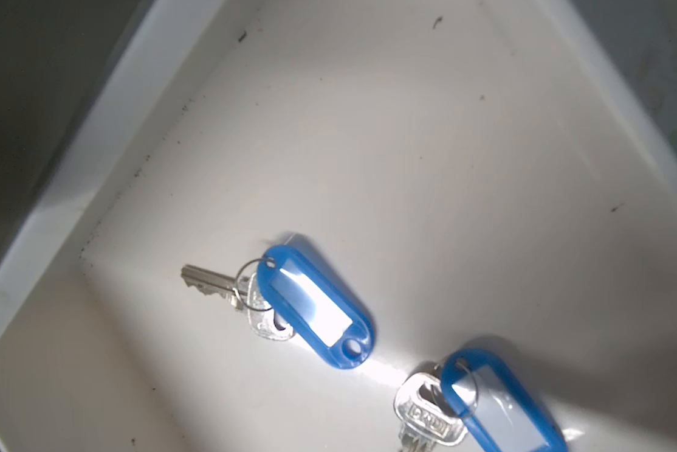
Width of the blue tag at pixel (x=305, y=298) please. A rough figure will do. 20 mm
Longest visible extent of the blue tag at pixel (x=305, y=298)? A rough figure will do. 48 mm
How far off is the blue tag at pixel (x=305, y=298) from whoever took this picture? A rough figure will do. 141 mm
